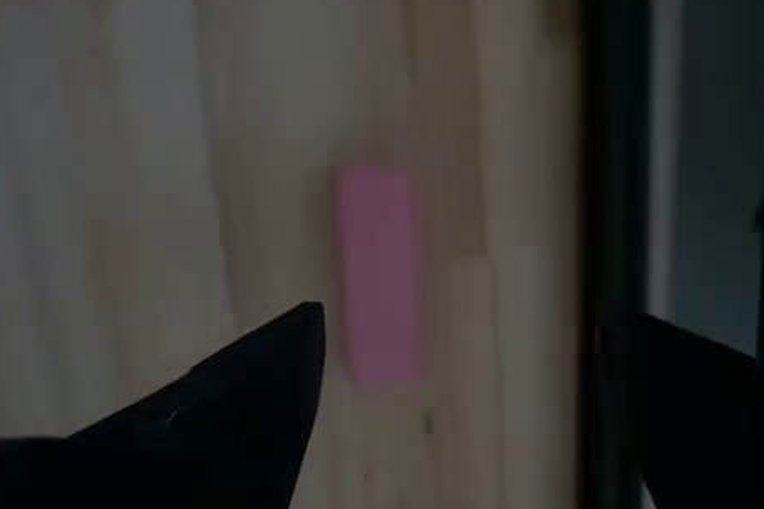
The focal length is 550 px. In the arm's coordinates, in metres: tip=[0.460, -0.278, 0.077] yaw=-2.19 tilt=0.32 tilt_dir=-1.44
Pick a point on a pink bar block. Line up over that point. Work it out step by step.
Pink bar block: pixel (377, 270)
Where the gripper would land: (396, 258)
Offset right in the picture ≈ -0.006 m
Offset up in the picture ≈ -0.004 m
Picture right, in the arm's axes = (cos(yaw), sin(yaw)) = (cos(-2.19), sin(-2.19)) = (-0.580, -0.814)
Picture up, in the arm's axes = (-sin(yaw), cos(yaw)) = (0.814, -0.580)
Move = offset right * picture right + offset up * picture up = -0.006 * (-0.580, -0.814) + (-0.004) * (0.814, -0.580) = (0.000, 0.007) m
New position = tip + move = (0.460, -0.278) + (0.000, 0.007) = (0.460, -0.271) m
Distance to move = sqrt(0.000^2 + 0.007^2) = 0.007 m
Already lined up (within 0.02 m)? 0.007 < 0.02, so yes
